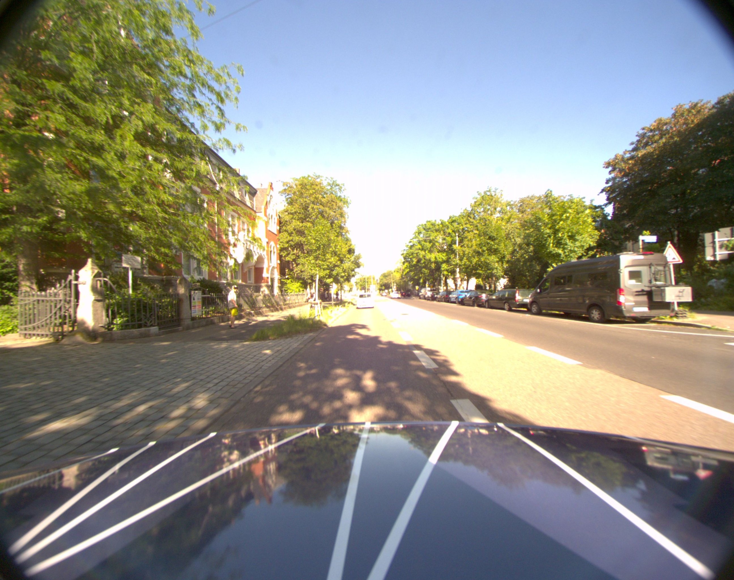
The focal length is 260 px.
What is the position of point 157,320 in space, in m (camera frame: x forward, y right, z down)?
(8.64, -7.07, 0.92)

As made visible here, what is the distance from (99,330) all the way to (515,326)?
13.7 metres

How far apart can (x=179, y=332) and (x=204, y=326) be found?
1423 millimetres

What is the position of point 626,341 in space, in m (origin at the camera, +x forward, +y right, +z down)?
(6.85, 6.86, 1.30)

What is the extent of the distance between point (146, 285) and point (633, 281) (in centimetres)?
2046

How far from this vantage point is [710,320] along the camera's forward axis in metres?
9.12

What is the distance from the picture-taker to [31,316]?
738 cm

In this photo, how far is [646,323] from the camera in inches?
381

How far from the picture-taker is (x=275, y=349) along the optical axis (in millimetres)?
7572

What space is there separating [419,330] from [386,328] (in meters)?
1.37

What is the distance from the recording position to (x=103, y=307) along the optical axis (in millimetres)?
7983

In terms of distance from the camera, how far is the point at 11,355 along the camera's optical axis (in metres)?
6.16

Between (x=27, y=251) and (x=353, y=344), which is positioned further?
(x=27, y=251)

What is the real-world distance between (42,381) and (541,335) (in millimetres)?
11649

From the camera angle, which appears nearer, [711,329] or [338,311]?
[711,329]

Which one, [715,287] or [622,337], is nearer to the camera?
[622,337]

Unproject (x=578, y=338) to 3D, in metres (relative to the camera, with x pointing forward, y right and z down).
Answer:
(7.52, 6.12, 1.31)

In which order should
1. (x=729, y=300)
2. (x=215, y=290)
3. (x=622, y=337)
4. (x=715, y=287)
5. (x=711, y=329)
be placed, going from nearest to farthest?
(x=622, y=337) → (x=711, y=329) → (x=729, y=300) → (x=715, y=287) → (x=215, y=290)

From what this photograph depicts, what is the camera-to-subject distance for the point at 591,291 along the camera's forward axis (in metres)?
10.6

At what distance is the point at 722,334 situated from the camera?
737 centimetres

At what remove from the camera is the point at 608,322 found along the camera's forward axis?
1019 centimetres

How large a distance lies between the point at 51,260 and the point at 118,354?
701cm

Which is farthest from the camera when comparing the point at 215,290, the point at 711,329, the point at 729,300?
the point at 215,290
